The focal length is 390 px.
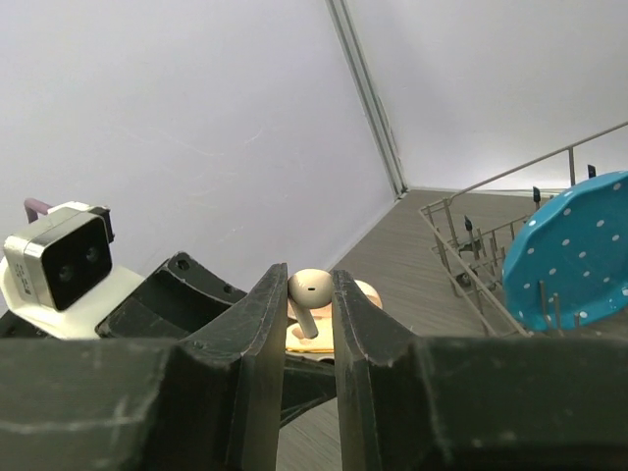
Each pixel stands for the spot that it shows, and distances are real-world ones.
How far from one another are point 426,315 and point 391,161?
467 mm

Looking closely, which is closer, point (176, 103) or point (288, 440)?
point (288, 440)

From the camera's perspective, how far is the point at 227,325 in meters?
0.09

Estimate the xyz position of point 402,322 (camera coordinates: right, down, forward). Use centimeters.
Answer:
(13.6, 13.6, 59.7)

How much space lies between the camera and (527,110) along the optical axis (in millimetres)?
676

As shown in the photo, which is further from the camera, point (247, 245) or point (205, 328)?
point (247, 245)

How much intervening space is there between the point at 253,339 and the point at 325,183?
2.543ft

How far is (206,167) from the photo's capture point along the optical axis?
0.67 m

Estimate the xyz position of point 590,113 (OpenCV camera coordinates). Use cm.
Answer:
(44.3, -19.6, 61.3)

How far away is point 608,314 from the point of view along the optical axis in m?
0.42

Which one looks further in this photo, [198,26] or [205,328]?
[198,26]

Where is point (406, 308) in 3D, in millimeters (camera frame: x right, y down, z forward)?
(146, 118, 617)

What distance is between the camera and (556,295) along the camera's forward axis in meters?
0.39

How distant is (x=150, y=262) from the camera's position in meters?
0.63

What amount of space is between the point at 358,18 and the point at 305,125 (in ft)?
0.81

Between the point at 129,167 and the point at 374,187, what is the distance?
561 mm

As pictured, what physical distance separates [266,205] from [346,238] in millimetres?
240

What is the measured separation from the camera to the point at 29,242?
175mm

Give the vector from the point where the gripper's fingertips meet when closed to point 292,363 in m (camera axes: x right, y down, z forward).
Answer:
(-0.008, 0.044, 0.036)

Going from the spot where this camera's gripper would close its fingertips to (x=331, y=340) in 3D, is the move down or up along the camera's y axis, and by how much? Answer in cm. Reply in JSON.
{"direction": "down", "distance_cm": 3.4}

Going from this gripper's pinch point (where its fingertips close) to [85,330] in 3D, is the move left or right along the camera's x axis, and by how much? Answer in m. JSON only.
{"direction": "left", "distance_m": 0.116}

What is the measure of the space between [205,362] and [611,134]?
772 millimetres

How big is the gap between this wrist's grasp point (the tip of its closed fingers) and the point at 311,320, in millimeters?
21

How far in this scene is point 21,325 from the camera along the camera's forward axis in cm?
19.6

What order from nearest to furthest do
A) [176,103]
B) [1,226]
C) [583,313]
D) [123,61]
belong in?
1. [583,313]
2. [1,226]
3. [123,61]
4. [176,103]

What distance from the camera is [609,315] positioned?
42.6cm

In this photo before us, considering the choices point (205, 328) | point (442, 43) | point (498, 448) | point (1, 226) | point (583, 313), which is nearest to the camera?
point (498, 448)
